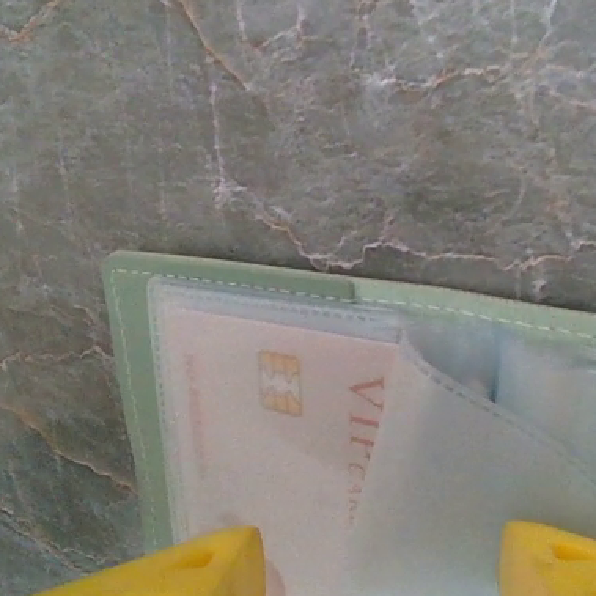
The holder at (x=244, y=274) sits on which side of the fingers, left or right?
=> left
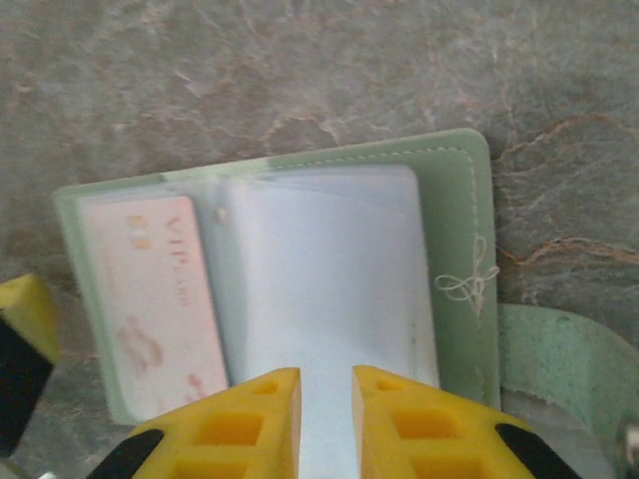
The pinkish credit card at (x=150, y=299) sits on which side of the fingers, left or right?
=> left
